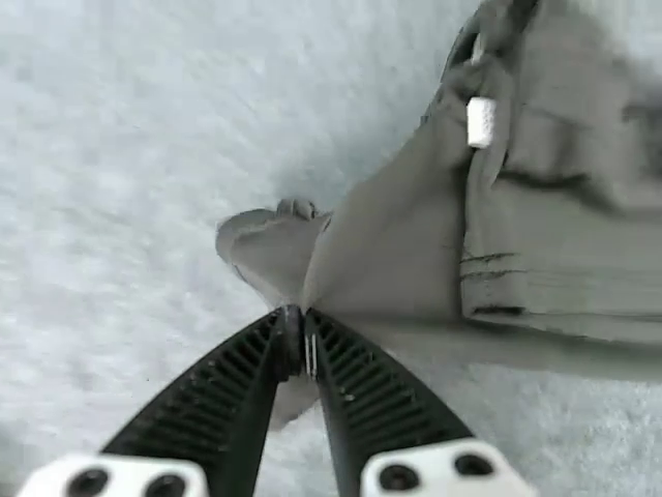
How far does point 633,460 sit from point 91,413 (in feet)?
0.946

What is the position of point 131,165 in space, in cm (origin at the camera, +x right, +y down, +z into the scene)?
(-8.3, -3.4, 20.9)

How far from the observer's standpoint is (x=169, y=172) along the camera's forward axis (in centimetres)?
21.0

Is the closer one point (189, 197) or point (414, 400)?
point (414, 400)

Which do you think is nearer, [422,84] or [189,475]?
[189,475]

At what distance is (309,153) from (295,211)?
0.090ft

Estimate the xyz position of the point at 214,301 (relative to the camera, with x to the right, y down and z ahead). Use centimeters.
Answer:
(-4.9, 2.8, 22.3)

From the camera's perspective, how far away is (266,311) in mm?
225

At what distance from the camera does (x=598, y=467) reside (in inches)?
10.11

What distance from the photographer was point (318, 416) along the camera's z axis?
239 millimetres

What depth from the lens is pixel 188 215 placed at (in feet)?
0.704

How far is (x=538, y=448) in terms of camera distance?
252mm

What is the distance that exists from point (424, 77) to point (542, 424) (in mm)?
188

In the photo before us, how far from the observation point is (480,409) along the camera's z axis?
24.3 cm

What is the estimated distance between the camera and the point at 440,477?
71 mm

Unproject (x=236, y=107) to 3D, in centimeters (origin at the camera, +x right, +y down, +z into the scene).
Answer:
(-3.6, -5.9, 20.8)

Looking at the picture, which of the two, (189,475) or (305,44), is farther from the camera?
(305,44)

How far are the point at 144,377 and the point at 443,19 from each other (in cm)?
21.5

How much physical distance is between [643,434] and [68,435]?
0.302 m

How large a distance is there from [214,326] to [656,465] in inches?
10.02

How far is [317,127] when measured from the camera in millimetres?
211
